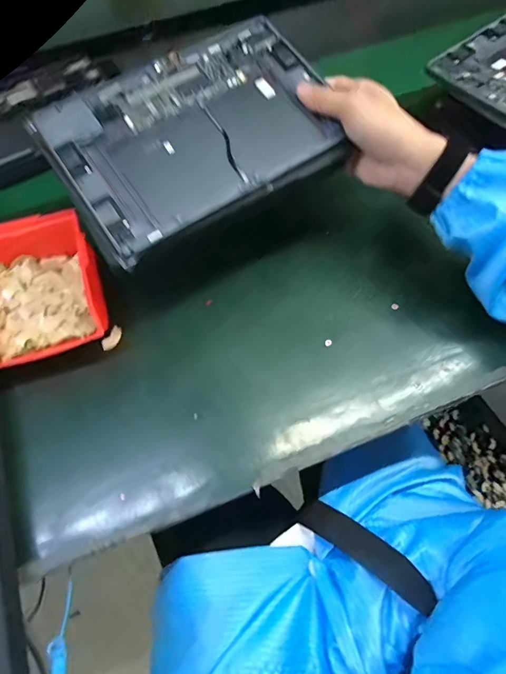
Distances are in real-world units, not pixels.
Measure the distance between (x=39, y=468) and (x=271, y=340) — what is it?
0.238m

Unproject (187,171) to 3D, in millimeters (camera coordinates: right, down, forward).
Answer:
(-58, -146, 370)

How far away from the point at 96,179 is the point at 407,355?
0.326m

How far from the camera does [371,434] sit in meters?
0.378

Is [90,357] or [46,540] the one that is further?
[90,357]

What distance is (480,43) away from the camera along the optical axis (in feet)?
1.579

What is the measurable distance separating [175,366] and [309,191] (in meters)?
0.224

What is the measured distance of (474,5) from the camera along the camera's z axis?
24.92 inches

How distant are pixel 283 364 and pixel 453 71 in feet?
1.210

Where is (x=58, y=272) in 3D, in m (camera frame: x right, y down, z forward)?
(-0.201, -0.067, 0.435)

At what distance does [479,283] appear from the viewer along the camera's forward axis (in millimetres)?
383

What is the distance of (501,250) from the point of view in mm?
351

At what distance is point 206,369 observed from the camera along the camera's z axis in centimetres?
41.1

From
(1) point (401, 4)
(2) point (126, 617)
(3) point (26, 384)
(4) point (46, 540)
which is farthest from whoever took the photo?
(2) point (126, 617)

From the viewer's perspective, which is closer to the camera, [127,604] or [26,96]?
[26,96]

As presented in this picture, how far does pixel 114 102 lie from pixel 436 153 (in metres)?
0.288

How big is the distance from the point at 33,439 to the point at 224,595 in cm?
23.2

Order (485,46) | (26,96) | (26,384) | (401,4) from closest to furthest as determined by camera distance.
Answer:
1. (26,384)
2. (485,46)
3. (26,96)
4. (401,4)

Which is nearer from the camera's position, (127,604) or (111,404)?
(111,404)

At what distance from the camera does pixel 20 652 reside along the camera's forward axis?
0.960ft

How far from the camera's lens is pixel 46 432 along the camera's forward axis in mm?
383

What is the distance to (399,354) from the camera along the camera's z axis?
0.411m

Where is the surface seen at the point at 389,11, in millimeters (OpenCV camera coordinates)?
(235, -560, 721)
